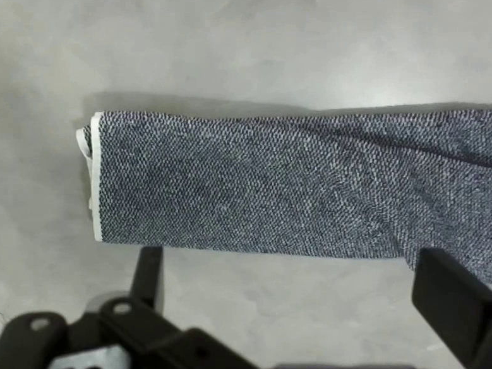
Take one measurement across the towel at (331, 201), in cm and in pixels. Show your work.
True span ≈ 13.3 cm
Edge pixels: (328, 255), (337, 115)
Apparent span = √((337 - 328)² + (255 - 115)²) = 140 px
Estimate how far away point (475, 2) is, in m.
0.346
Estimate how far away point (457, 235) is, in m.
0.406
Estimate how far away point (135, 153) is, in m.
0.414
